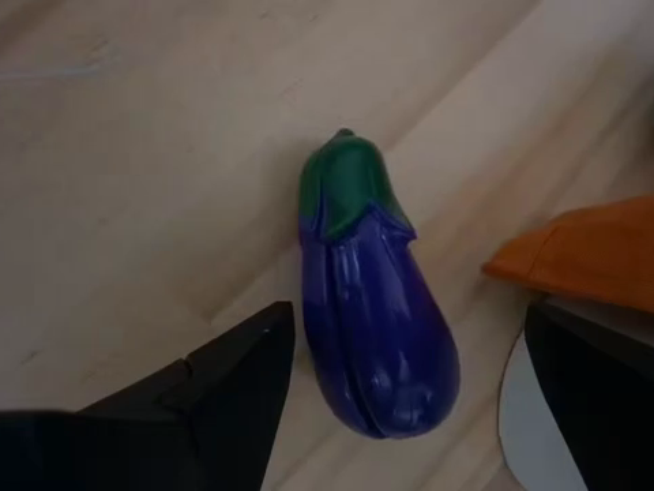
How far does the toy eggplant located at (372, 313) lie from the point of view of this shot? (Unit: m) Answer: 0.093 m.
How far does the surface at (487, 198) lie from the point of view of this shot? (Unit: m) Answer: 0.130 m.
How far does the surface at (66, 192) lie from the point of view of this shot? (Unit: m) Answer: 0.092 m.
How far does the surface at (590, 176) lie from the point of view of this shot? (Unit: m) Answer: 0.146 m.
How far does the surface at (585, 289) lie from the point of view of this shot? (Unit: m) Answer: 0.104 m.
